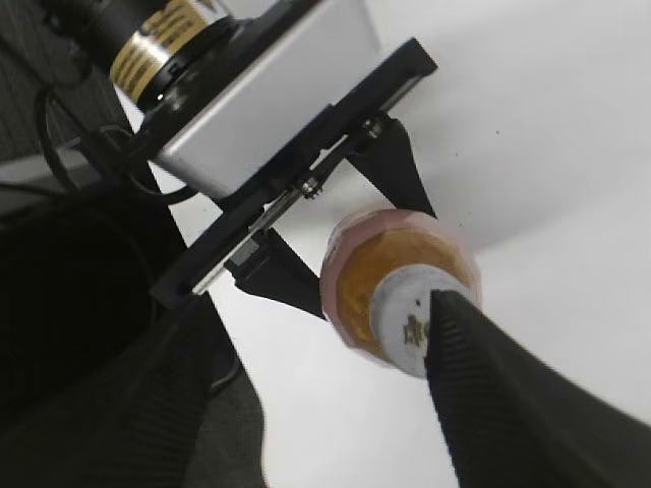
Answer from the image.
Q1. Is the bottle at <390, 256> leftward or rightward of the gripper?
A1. right

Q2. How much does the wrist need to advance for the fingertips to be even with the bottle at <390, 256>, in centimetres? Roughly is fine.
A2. 5

